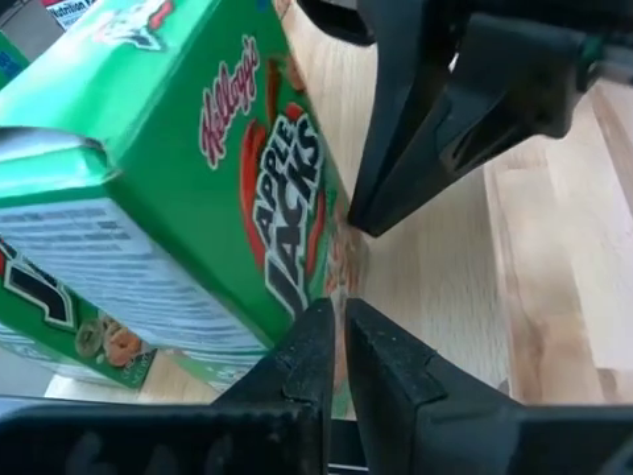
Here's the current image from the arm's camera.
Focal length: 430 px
[request] What is the distance between the point at column 231, row 184 and the point at column 389, row 40, measured point to point (centimetres)? Leave out the unit.
[reply] 8.7
[request] Checking: how far is the point at column 125, row 265 from the point at column 464, row 364 (centimetres)? Leave out the unit.
[reply] 11.3
[request] How far does the point at column 141, row 129 lie from the point of view of this shot (centimetres)? Leave out the unit.
[reply] 6.7
[request] How far is the point at column 273, row 87 from me, looking through this camera (centimetres)? Leave out the unit.
[reply] 10.6
[request] Which is further off, the point at column 77, row 112 or the point at column 389, row 40?
[reply] point at column 389, row 40
[request] Find the depth of the point at column 125, row 265. (in centimetres) Leave out the unit.
[reply] 8.1
[request] Now determine: the point at column 231, row 184 or the point at column 464, row 364, which is farther from the camera?
[reply] point at column 464, row 364
